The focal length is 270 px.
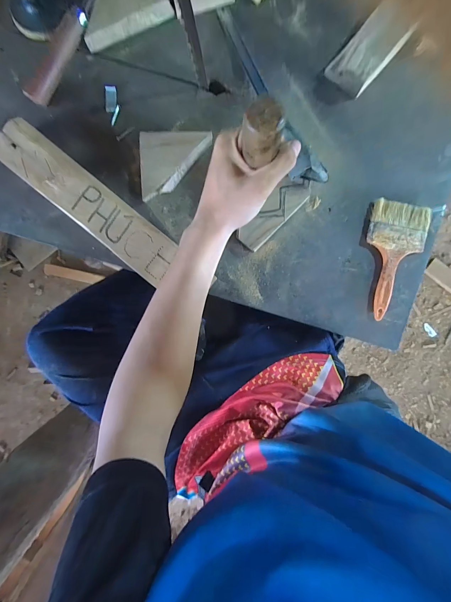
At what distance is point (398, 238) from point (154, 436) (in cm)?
45.5

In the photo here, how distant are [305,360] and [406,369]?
1045mm

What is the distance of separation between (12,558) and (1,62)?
944mm

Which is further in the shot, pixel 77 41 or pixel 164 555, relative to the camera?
pixel 77 41

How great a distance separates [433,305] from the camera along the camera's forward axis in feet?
4.047

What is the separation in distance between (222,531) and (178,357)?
16.1 cm

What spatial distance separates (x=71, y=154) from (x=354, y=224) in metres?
0.475

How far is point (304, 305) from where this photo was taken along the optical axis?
45.6 centimetres

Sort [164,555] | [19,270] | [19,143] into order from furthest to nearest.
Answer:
[19,270] → [19,143] → [164,555]

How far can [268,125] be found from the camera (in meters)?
0.204

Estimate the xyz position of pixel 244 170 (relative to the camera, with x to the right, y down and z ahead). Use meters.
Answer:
(0.018, -0.124, 0.257)

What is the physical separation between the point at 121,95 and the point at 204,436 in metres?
0.572

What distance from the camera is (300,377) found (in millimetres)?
441

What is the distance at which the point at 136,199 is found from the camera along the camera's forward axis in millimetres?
449

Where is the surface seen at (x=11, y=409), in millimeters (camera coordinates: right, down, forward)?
(-977, 494, 1235)

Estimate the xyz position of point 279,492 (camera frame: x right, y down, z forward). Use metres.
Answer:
(0.052, 0.186, 0.264)

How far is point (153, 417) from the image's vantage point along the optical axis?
278 mm

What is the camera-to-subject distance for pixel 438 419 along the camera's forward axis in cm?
122.6

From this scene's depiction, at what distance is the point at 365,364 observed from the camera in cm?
120.7

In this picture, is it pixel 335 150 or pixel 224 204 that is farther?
pixel 335 150

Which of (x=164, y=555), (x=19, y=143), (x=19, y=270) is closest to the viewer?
(x=164, y=555)

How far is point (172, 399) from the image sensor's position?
0.306 m

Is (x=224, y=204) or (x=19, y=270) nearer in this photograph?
(x=224, y=204)
